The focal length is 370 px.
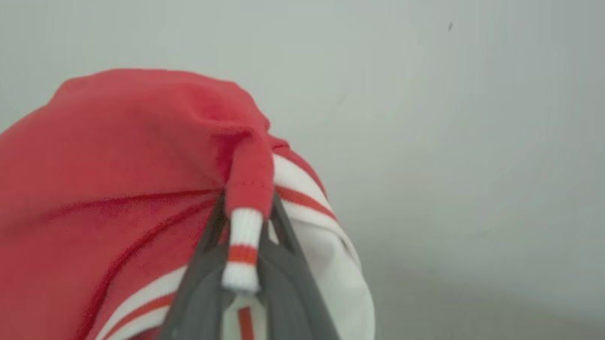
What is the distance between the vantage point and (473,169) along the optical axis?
52.1 cm

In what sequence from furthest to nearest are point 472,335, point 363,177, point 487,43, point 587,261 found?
point 587,261
point 363,177
point 487,43
point 472,335

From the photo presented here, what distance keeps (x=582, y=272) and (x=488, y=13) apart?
0.42 m

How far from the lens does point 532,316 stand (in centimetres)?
63.3

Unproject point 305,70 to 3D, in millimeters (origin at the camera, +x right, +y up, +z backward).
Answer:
(3, 122, -461)

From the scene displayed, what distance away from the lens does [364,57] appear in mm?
458

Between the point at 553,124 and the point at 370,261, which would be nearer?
the point at 553,124

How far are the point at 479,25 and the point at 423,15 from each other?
0.06 m

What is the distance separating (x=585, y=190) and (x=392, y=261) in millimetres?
267

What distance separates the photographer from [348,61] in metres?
0.46

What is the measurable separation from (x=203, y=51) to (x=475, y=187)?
401 mm

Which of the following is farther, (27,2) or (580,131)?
(580,131)

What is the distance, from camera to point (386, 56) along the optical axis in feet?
1.50

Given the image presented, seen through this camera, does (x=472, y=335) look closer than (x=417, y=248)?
Yes

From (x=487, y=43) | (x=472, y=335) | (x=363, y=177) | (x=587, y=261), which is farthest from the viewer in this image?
(x=587, y=261)

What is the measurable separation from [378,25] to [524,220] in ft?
1.13

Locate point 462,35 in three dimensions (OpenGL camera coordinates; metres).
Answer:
(0.179, 0.153, -0.453)

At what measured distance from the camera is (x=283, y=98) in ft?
1.55

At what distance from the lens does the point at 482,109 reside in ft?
1.60

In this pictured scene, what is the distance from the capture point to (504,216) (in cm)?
55.2

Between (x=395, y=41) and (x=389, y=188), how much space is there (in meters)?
0.19

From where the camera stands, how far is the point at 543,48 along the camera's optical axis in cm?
46.2

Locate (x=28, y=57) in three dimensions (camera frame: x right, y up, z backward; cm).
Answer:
(-36.4, 15.3, -43.7)
